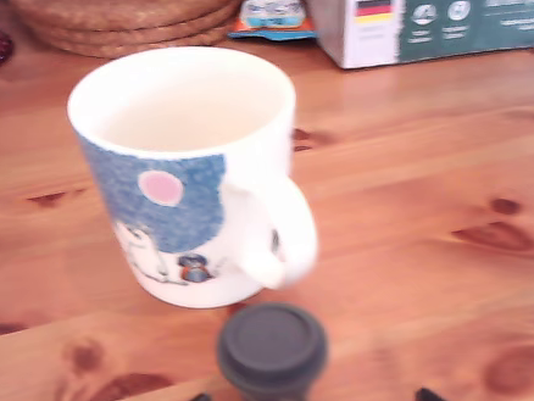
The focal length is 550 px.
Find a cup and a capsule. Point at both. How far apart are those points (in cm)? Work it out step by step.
Cup: pixel (188, 171), depth ≈ 18.1 cm
Capsule: pixel (272, 362), depth ≈ 16.8 cm
Difference in the image plane ≈ 6.7 cm
Depth difference = 18.1 - 16.8 = 1.3 cm
Distance = √(difference in the image plane² + depth difference²) = √(6.7² + 1.3²) = 6.8 cm
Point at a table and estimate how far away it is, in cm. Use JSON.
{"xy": [529, 171], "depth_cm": 31.4}
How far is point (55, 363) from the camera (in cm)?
21.8
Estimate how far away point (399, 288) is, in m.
0.25
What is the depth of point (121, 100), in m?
0.23
